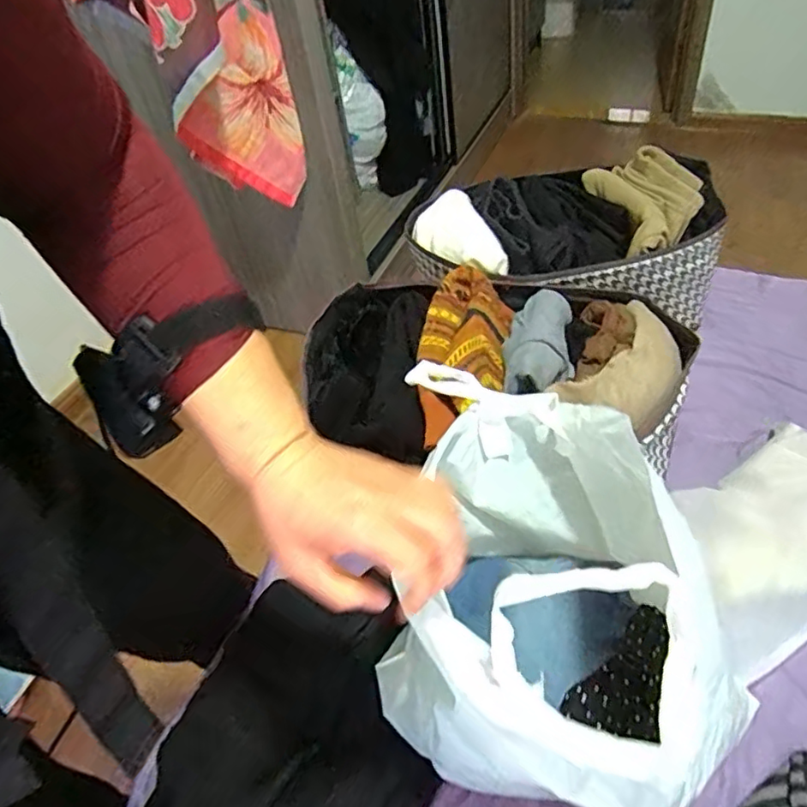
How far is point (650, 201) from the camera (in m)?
0.916
